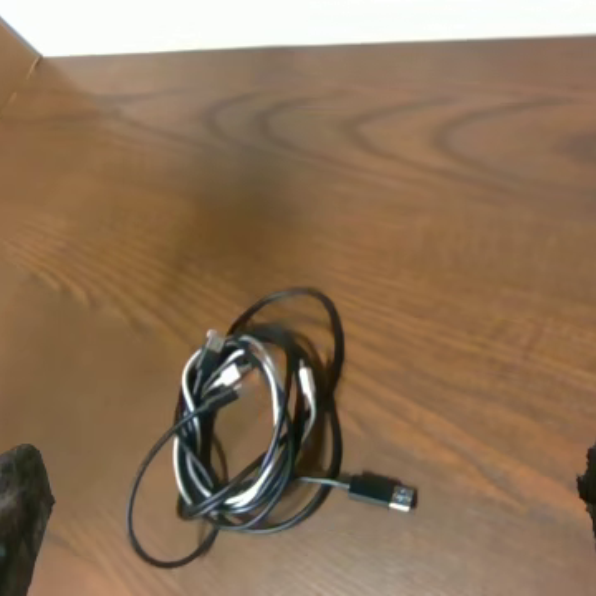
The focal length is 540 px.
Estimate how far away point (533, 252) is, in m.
0.356
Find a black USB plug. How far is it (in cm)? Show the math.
Location: (376, 489)
Opposite edges: (350, 482), (416, 500)
Size in the image = √((416 - 350)² + (500 - 482)²) = 68 px
Real size ≈ 4.2 cm
Depth = focal length · real size / size in the image = 540 · 4.2 / 68 = 33.4 cm
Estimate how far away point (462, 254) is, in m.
0.380
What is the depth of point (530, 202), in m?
0.372
